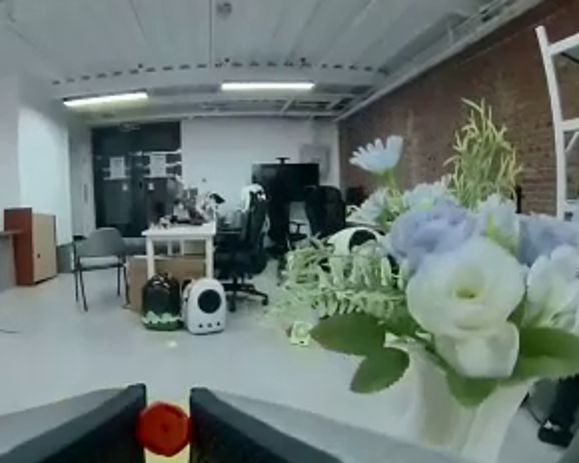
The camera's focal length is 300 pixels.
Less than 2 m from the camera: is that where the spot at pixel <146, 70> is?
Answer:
no
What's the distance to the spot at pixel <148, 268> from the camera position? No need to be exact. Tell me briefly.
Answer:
Approximately 2.2 m.
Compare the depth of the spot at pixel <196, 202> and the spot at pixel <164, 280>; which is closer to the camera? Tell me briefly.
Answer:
I'd say the spot at pixel <164, 280>.
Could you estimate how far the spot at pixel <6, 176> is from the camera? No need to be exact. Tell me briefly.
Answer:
That's 2.5 m.
